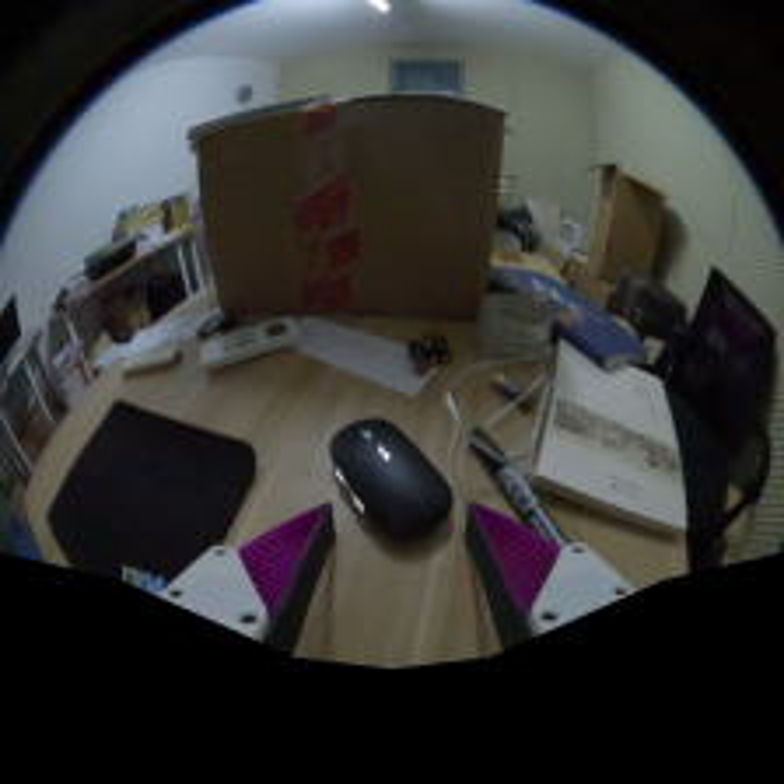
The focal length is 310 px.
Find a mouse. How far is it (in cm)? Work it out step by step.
Location: (386, 477)
Endpoints: (358, 509), (418, 449)
Size in the image = √((418 - 358)² + (509 - 449)²) = 85 px
Physical size ≈ 5.6 cm
Depth = focal length × physical size / size in the image = 310 × 5.6 / 85 = 20.4 cm
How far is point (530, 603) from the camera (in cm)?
7.0
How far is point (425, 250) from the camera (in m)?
0.348
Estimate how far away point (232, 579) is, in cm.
7.8
